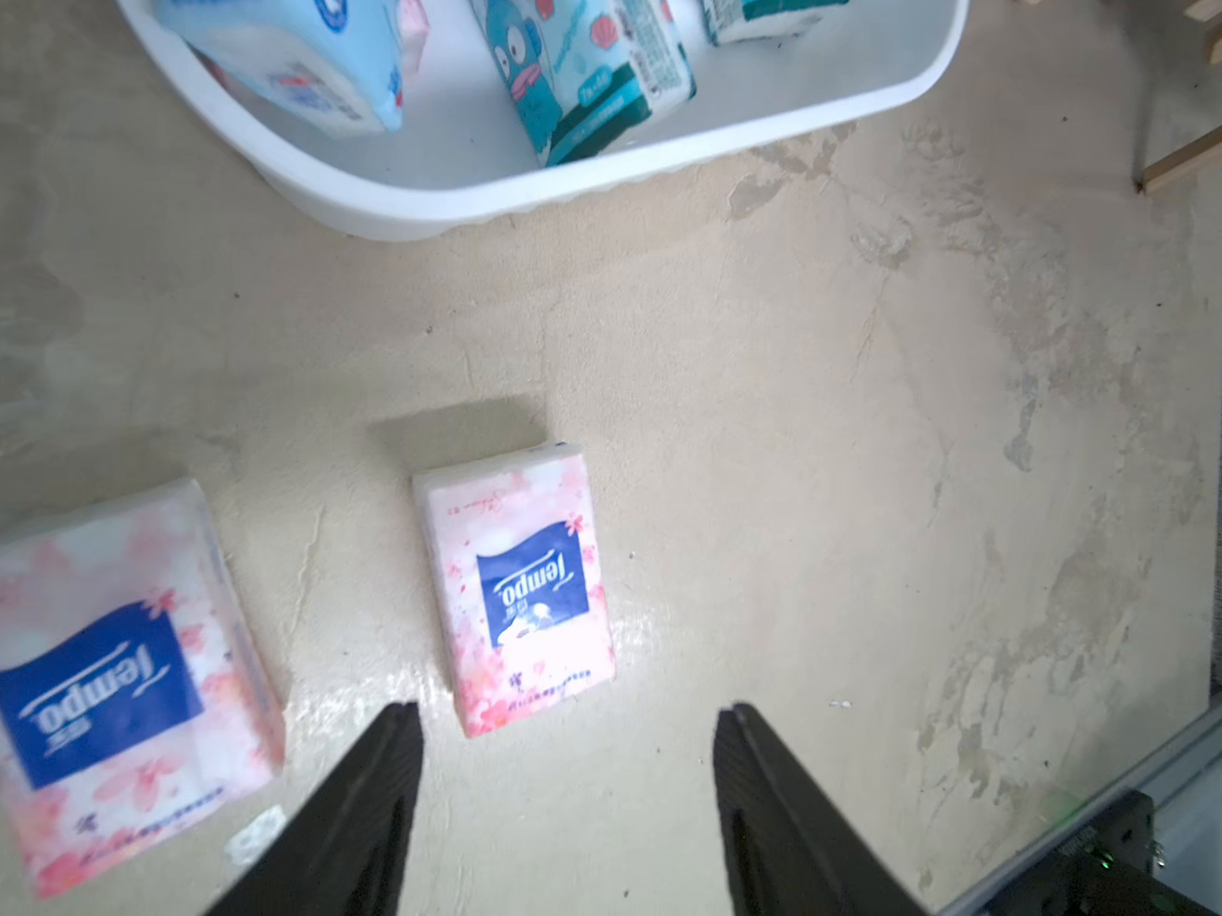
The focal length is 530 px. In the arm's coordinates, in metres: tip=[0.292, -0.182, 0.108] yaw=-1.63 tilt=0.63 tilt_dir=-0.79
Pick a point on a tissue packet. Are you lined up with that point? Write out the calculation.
Tissue packet: pixel (81, 626)
Going straight down, the gripper lands at: (477, 616)
Error right in the picture ~ -0.086 m
Error up in the picture ~ 0.012 m
Picture right, in the arm's axes = (cos(yaw), sin(yaw)) = (cos(-1.63), sin(-1.63)) = (-0.059, -0.998)
Picture up, in the arm's axes = (-sin(yaw), cos(yaw)) = (0.998, -0.059)
Move = error right * picture right + error up * picture up = -0.086 * (-0.059, -0.998) + 0.012 * (0.998, -0.059) = (0.017, 0.085) m
New position = tip + move = (0.292, -0.182) + (0.017, 0.085) = (0.309, -0.097) m
Distance to move = sqrt(0.017**2 + 0.085**2) = 0.087 m
Lined up (within 0.02 m)? 0.087 >= 0.02, so no
